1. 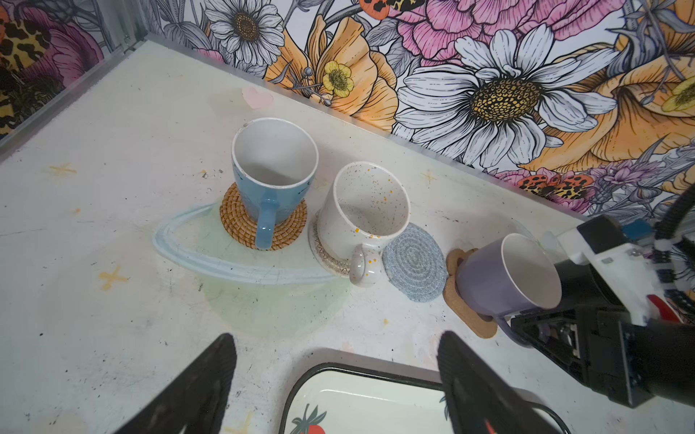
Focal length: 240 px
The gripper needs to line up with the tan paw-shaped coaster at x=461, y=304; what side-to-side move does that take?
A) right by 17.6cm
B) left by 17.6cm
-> A
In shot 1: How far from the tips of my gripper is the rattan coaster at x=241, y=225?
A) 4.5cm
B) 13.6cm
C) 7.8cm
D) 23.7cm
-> D
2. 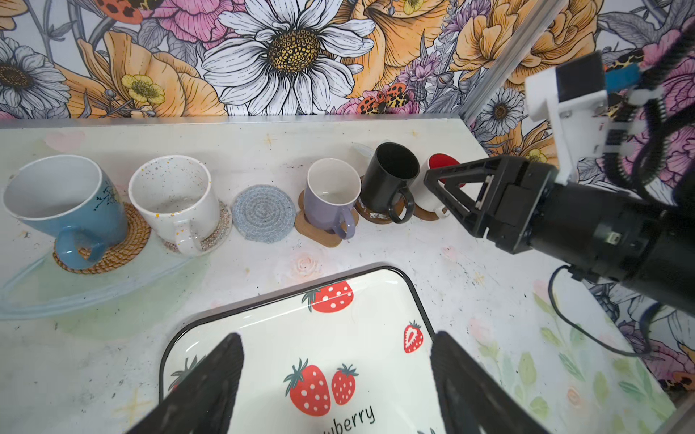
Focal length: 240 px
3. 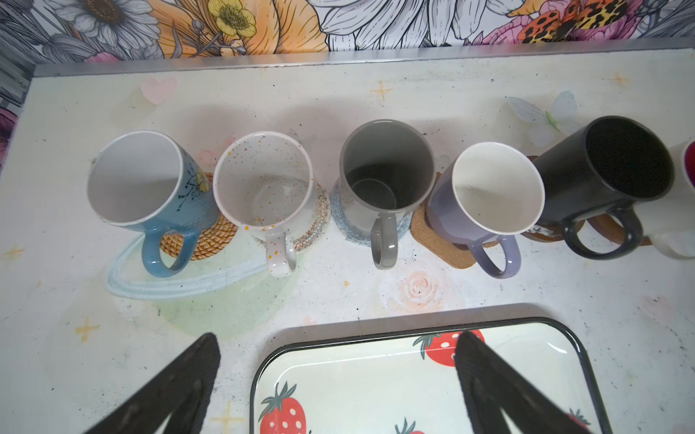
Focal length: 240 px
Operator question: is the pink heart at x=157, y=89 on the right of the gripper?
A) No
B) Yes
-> A
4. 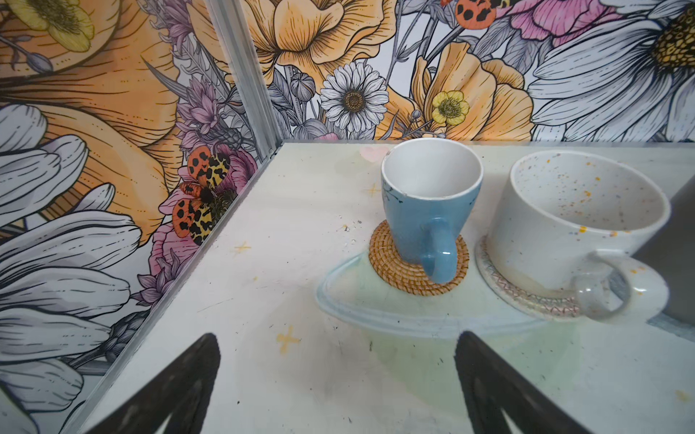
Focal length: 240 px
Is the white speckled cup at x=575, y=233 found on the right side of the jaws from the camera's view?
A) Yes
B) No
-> A
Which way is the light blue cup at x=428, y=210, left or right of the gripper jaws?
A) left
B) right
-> B
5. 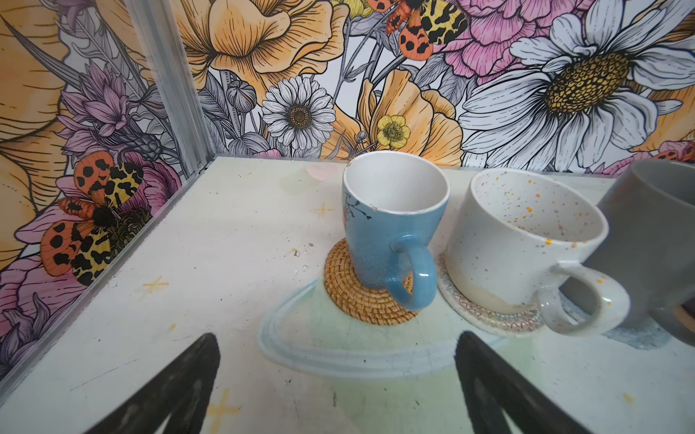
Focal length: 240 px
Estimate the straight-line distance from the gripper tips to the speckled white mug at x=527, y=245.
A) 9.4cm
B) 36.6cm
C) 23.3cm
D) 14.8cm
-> D
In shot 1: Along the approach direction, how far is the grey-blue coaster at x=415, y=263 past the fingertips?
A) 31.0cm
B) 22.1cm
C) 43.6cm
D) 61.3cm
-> B
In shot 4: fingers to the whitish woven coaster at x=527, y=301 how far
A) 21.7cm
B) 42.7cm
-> A
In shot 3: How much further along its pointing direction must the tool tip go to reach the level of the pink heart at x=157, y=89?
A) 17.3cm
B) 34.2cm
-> B
